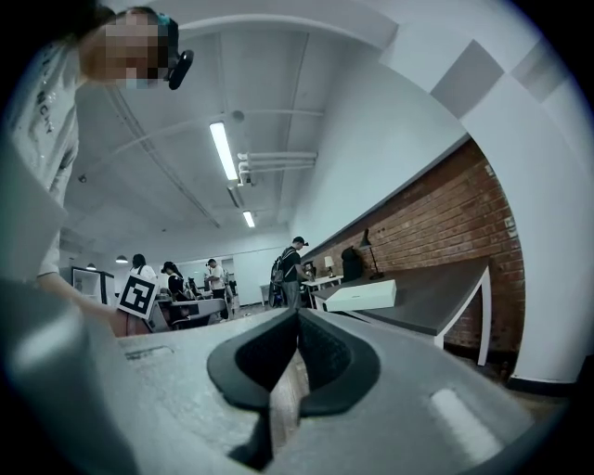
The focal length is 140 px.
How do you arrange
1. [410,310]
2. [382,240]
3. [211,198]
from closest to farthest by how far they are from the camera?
1. [410,310]
2. [382,240]
3. [211,198]

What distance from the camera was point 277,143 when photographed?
238.0 centimetres

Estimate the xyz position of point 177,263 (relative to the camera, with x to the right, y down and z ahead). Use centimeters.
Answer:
(-475.1, 102.2, 452.7)

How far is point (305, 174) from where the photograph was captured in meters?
2.939

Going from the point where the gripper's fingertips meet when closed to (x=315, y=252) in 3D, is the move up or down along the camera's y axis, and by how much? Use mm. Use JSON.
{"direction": "down", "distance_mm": 349}

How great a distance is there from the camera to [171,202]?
10.726 feet

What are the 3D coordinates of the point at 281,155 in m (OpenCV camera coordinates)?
(-0.261, -1.351, 2.111)

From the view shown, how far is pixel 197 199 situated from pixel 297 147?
10.443ft

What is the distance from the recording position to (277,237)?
18.431 feet

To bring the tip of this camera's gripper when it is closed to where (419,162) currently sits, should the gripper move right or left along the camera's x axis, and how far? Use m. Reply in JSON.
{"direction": "right", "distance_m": 0.840}

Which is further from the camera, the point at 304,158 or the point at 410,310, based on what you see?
the point at 304,158

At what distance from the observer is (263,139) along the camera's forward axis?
223.2 centimetres

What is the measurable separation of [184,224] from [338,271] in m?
5.732

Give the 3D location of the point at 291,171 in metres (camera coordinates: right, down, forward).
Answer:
(-0.127, -1.492, 2.985)

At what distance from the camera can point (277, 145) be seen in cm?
242.0

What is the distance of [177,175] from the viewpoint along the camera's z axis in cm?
245.6

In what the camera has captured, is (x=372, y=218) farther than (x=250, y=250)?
No

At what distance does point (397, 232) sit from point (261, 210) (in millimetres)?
3951

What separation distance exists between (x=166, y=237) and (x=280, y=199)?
16.667 feet

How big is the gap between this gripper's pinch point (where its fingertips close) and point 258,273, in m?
5.431

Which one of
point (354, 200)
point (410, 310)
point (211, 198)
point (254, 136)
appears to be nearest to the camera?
point (410, 310)

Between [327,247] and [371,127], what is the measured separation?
7.129 ft

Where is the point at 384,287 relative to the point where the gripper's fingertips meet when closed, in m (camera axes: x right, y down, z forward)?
(0.436, 0.193, 0.498)

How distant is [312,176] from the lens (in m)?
2.599

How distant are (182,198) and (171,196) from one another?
1.053ft

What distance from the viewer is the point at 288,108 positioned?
5.431 ft

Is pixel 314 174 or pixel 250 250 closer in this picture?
pixel 314 174
